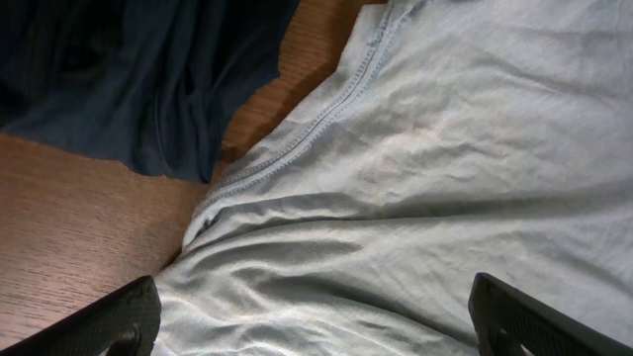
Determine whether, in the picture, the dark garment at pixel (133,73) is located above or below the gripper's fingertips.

Above.

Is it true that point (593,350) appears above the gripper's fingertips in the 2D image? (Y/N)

N.

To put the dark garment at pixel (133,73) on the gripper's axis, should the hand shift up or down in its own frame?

Up.

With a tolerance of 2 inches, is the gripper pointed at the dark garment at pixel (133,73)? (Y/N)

N

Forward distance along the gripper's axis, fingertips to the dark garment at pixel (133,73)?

Roughly 7.6 centimetres.

